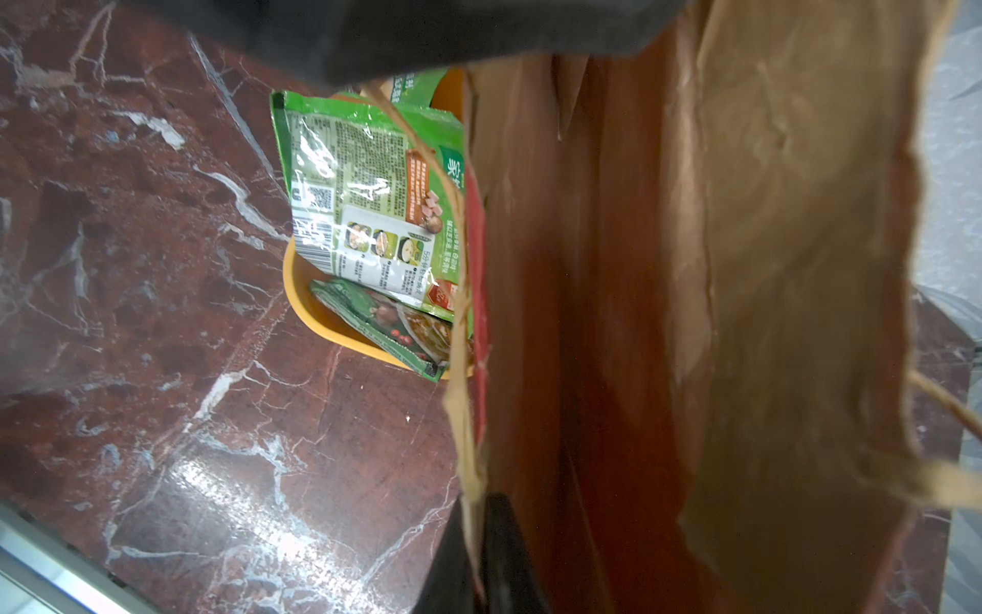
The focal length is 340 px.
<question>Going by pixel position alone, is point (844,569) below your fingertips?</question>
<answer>Yes.</answer>
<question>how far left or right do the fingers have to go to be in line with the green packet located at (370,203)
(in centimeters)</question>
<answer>Left: 7.4 centimeters.</answer>
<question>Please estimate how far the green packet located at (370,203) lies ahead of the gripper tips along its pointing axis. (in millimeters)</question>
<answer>167 millimeters.</answer>
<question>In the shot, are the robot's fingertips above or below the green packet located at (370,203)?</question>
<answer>Below.</answer>
